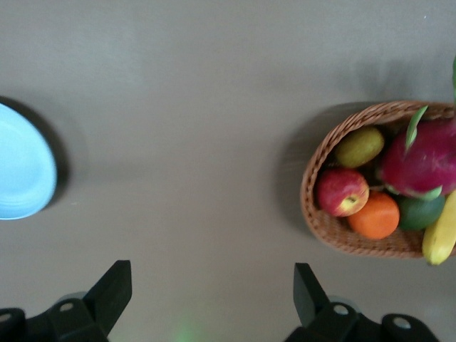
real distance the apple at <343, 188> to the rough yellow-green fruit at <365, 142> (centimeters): 6.8
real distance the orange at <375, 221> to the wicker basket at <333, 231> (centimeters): 6.7
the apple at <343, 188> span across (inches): 2.8
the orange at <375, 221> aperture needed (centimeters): 6.9
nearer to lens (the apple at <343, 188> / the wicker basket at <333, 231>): apple
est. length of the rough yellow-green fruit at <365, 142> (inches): 2.6
